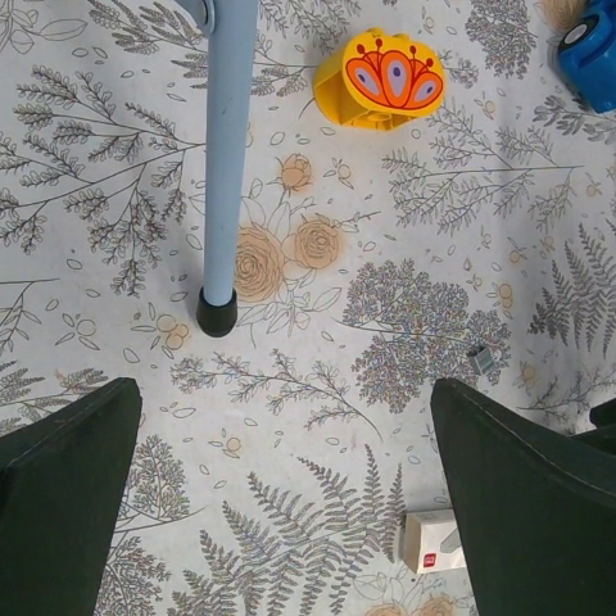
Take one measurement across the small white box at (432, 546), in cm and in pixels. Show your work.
Real size ≈ 3.5 cm
Edge pixels: (429, 512), (435, 571)
Size in pixels = √((435 − 429)² + (571 − 512)²) = 59 px
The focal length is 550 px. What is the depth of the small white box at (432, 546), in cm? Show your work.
Depth = focal length × real size ÷ size in pixels = 550 × 3.5 ÷ 59 = 32.6 cm
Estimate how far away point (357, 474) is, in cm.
32.0
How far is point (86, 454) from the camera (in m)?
0.109
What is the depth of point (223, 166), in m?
0.185
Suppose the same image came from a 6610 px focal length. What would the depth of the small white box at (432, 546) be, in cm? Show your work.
Depth = focal length × real size ÷ size in pixels = 6610 × 3.5 ÷ 59 = 392.1 cm
